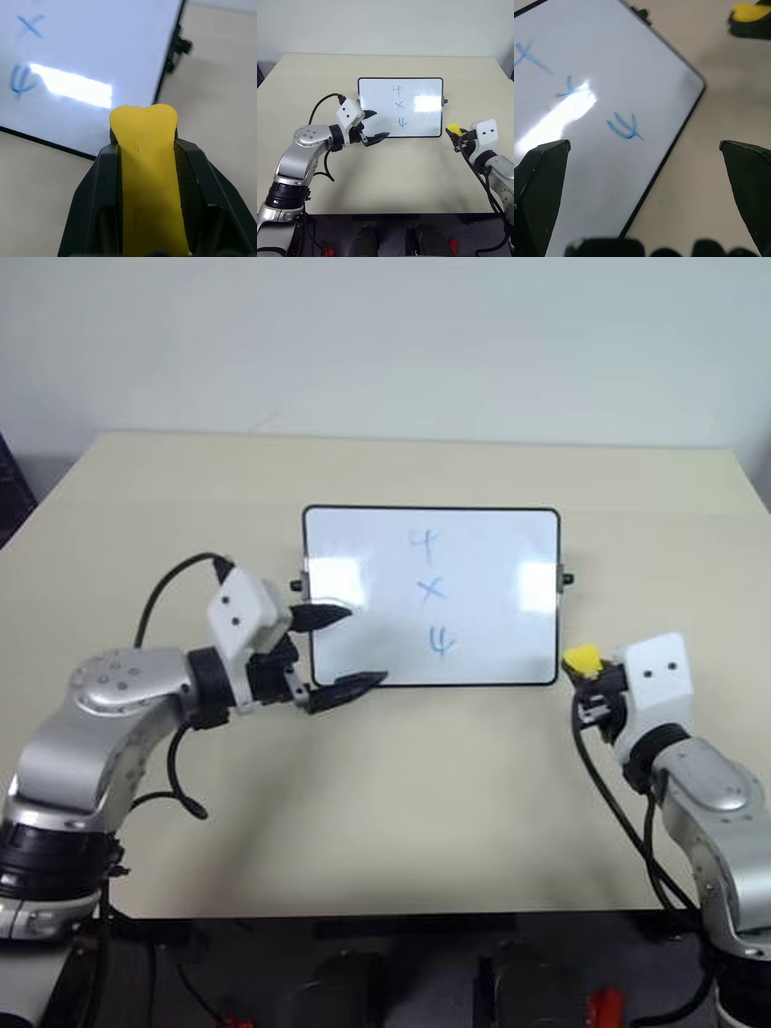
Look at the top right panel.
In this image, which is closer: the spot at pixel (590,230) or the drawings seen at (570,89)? The spot at pixel (590,230) is in front.
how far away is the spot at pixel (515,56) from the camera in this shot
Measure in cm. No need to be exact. The depth is 18 centimeters.
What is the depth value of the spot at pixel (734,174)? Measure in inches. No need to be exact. Around 4 inches.
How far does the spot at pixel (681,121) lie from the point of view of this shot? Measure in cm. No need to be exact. It's 24 centimeters away.
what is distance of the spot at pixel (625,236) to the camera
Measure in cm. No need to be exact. Estimated at 17 centimeters.
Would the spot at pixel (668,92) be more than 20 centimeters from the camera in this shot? Yes.
